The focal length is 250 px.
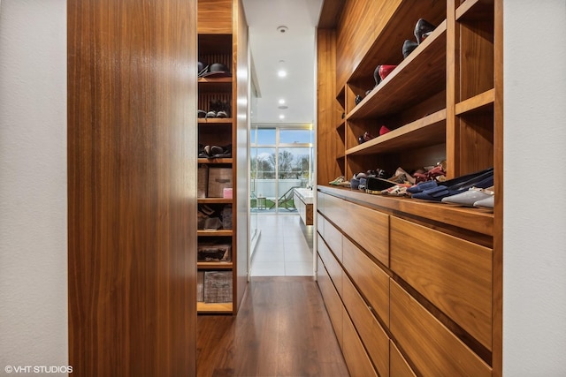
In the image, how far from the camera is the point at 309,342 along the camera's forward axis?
169cm

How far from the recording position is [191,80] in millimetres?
1085

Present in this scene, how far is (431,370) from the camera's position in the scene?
659 millimetres

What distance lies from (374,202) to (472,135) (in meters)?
0.41

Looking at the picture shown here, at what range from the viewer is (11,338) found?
13.4 inches

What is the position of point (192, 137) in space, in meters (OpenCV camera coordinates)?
(-0.40, -0.23, 1.09)

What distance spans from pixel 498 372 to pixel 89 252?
2.67 feet

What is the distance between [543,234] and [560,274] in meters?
0.07

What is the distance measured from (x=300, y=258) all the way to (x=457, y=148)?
2.86 meters

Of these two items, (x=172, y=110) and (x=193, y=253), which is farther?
(x=193, y=253)

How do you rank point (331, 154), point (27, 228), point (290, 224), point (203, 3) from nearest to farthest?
1. point (27, 228)
2. point (203, 3)
3. point (331, 154)
4. point (290, 224)

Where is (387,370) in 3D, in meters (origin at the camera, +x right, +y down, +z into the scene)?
(0.38, 0.66, 0.89)

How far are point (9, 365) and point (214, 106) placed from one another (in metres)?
2.28

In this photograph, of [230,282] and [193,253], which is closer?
[193,253]

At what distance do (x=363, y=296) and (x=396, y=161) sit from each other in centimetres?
137

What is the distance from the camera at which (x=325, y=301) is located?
83.2 inches

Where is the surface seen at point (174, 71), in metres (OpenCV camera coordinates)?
(-0.39, -0.42, 0.88)

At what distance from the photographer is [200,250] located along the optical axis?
2.15 metres

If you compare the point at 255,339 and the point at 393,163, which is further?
the point at 393,163

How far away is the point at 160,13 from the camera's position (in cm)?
77

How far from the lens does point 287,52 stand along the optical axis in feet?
10.6

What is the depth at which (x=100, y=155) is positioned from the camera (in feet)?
1.65

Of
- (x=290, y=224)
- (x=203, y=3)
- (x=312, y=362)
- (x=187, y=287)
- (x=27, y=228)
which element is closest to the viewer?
(x=27, y=228)
